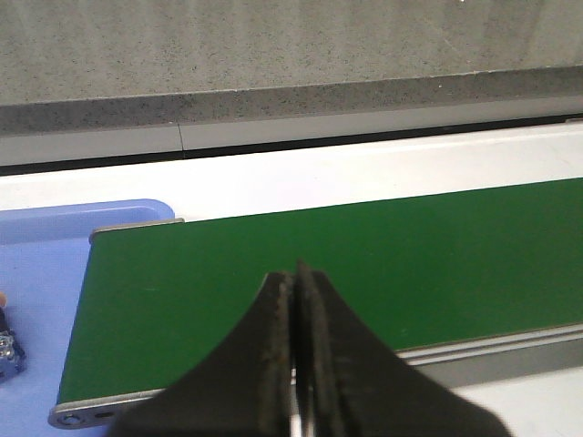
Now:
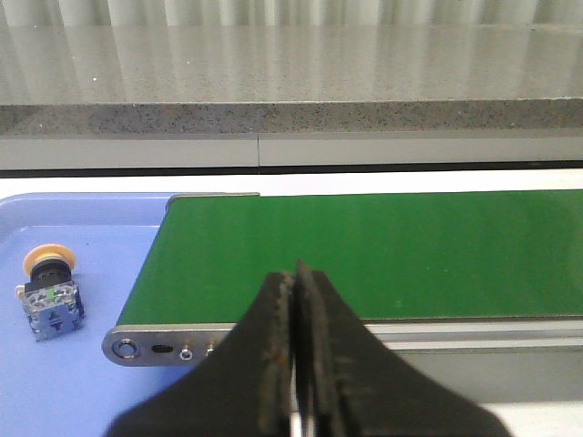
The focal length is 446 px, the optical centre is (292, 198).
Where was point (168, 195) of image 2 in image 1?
[90, 208]
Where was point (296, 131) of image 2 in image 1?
[217, 118]
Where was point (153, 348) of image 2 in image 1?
[96, 415]
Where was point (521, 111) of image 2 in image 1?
[433, 87]
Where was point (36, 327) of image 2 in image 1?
out of view
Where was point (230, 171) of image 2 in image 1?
[154, 158]
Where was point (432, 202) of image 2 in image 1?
[345, 217]
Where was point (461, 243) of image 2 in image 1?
[367, 267]
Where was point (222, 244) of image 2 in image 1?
[150, 290]
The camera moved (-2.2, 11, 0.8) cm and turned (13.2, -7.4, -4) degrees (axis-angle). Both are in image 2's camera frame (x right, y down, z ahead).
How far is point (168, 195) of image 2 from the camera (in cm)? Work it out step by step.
In image 1: (90, 208)
Lens distortion: small
With the camera's turn undone = (90, 208) rotated by (-13.2, 7.4, 4) degrees = (148, 298)
Shift in y = 298 − 195 = 103 px
Pixels from centre = 298 − 198 = 100 px
Depth = (focal length × move down − pixels from centre × move ahead) / shift = (446 × 11 − 100 × 0.8) / 103 = (4906 − 80) / 103 = 4826 / 103 = 46.9 cm
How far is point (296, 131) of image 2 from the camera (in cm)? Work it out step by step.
In image 1: (217, 118)
Lens distortion: small
With the camera's turn undone = (217, 118) rotated by (-13.2, 7.4, 4) degrees = (278, 219)
Shift in y = 219 − 131 = 88 px
Pixels from centre = 219 − 198 = 21 px
Depth = (focal length × move down − pixels from centre × move ahead) / shift = (446 × 11 − 21 × 0.8) / 88 = (4906 − 16.8) / 88 = 4889.2 / 88 = 55.6 cm
